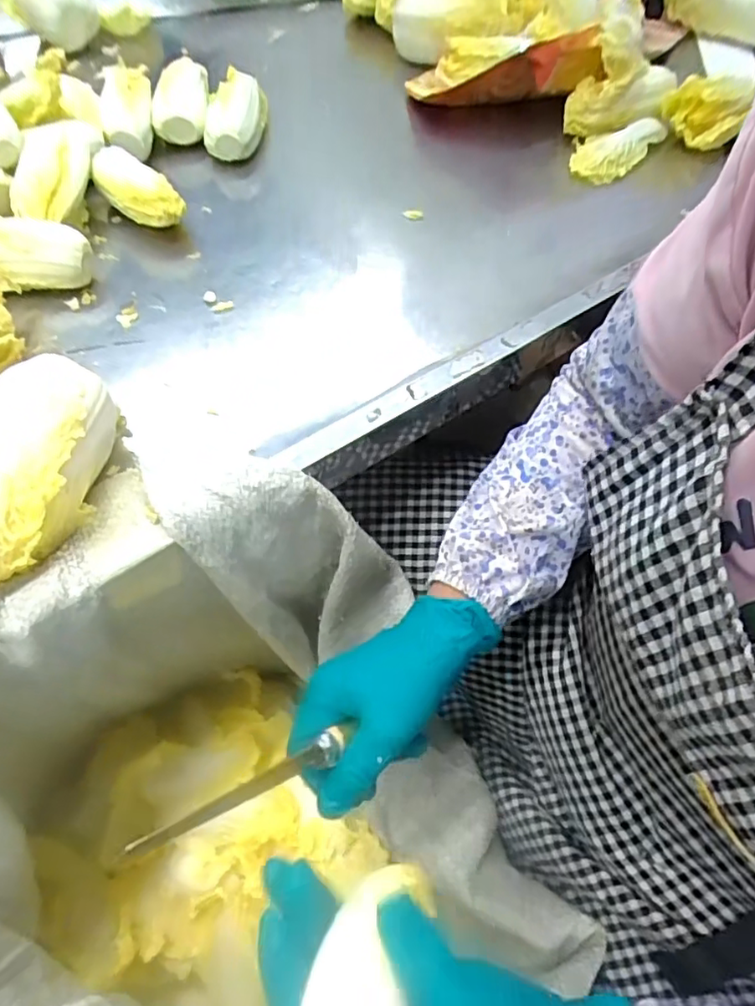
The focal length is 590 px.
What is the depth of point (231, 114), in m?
0.551
